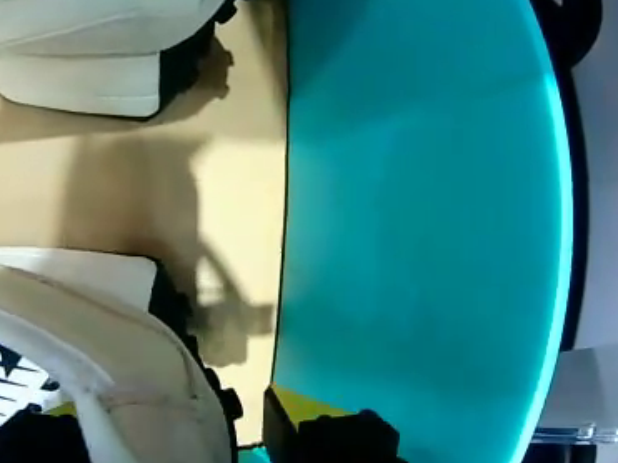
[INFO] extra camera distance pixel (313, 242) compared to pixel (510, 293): 7.9 centimeters
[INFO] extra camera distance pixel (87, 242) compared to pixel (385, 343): 2.3 centimeters
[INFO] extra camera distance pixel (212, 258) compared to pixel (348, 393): 4.0 centimeters
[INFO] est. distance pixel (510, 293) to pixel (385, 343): 4.6 centimeters
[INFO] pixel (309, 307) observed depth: 15.1 centimeters
